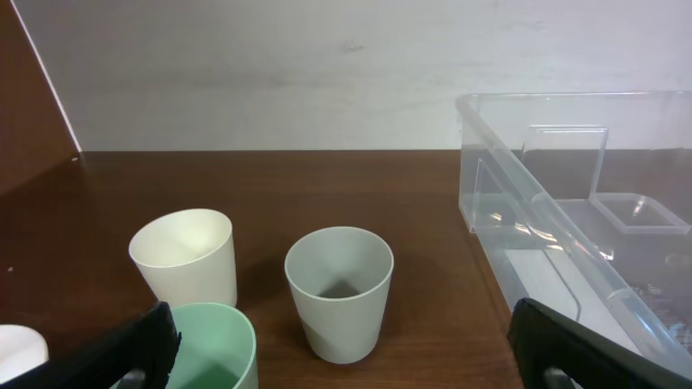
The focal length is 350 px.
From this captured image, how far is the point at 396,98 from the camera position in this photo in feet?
1.916

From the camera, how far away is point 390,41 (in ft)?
1.779

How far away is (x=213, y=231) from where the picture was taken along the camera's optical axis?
1.028 feet

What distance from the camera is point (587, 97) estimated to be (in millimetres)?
400

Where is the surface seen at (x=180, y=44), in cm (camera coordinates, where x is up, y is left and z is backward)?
(24.3, 26.9, -56.0)

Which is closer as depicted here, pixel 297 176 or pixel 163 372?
pixel 163 372

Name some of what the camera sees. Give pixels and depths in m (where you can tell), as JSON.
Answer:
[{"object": "cream cup", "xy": [186, 256]}, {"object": "green cup", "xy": [222, 340], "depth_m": 0.227}, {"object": "grey cup", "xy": [337, 291]}]

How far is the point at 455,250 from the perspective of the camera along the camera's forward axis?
0.385 m

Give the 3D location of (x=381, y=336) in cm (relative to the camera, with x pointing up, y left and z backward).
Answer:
(-11.8, -2.8, -29.3)

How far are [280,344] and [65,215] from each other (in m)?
0.385

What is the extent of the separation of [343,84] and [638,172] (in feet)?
1.406

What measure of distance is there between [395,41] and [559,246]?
0.436 metres

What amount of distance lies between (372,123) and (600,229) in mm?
362

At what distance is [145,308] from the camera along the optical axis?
0.325m

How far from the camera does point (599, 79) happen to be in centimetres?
54.9

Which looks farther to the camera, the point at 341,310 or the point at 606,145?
the point at 606,145

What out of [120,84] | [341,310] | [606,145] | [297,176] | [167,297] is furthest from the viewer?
[120,84]

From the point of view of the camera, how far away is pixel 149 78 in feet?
1.933
